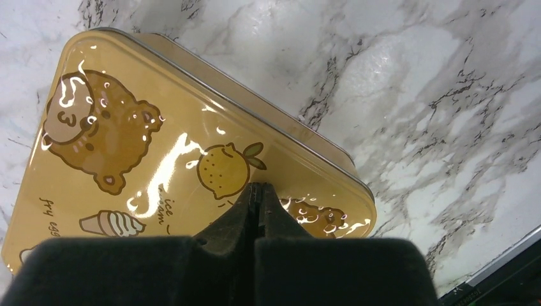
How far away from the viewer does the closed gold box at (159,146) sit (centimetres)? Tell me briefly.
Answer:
The depth is 14.4 cm.
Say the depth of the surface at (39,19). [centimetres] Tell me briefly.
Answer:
Depth: 17.7 cm.
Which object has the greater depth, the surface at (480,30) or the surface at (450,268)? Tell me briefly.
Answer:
The surface at (450,268) is further.
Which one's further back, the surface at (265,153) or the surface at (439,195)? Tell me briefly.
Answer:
The surface at (439,195), I'd say.
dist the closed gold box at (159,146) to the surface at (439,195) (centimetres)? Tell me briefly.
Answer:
Looks like 20.2 cm.
